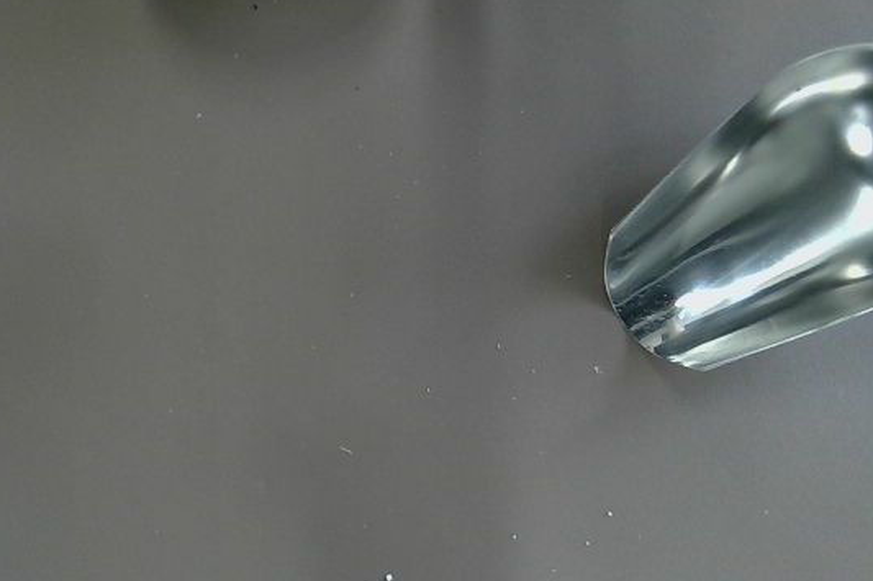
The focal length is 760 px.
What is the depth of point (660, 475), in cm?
32.6
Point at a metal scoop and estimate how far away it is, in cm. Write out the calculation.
Position in the image: (806, 216)
Endpoints: (749, 101), (832, 323)
Apparent size = √((832 − 749)² + (323 − 101)²) = 237 px
Physical size ≈ 9.3 cm
Distance = focal length × physical size ÷ apparent size = 760 × 9.3 ÷ 237 = 29.8 cm
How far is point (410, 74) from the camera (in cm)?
34.9
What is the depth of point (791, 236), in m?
0.290
